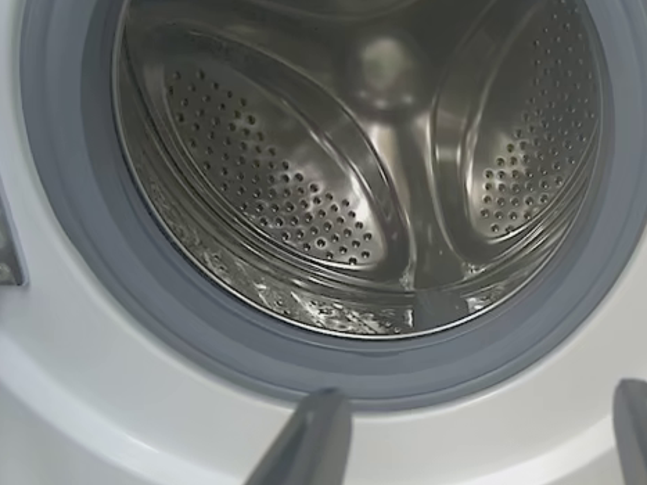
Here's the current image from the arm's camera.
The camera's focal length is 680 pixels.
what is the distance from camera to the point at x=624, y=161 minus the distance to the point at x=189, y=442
About -98 mm.
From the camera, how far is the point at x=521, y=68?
About 620 mm.
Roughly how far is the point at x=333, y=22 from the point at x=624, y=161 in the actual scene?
About 357 mm.
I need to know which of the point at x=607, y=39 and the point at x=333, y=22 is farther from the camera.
The point at x=333, y=22.
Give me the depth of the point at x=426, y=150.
About 661 mm.
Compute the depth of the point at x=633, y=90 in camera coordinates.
About 321 mm.
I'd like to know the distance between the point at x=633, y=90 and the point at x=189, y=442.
About 325 mm.
